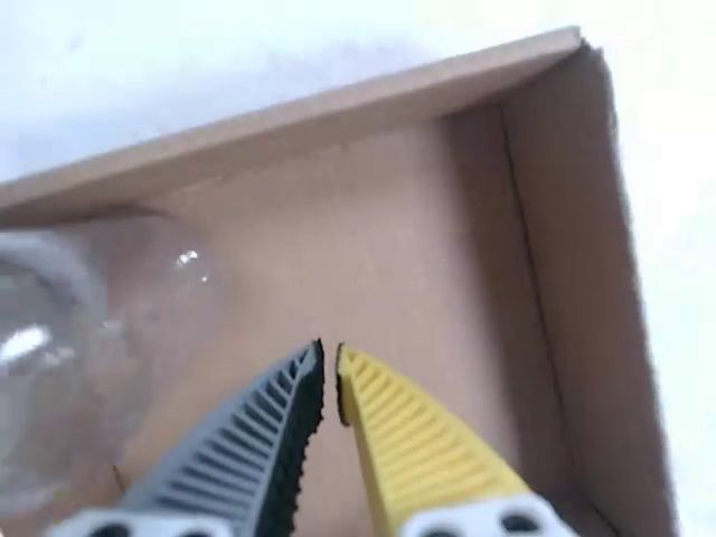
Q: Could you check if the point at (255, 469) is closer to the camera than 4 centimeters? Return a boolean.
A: False
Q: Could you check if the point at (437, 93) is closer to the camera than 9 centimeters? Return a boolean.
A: False
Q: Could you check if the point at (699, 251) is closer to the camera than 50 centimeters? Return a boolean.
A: True
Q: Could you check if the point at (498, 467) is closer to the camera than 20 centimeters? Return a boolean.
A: True
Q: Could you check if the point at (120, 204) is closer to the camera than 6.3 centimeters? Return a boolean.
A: False
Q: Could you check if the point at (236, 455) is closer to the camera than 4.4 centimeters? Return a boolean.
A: False
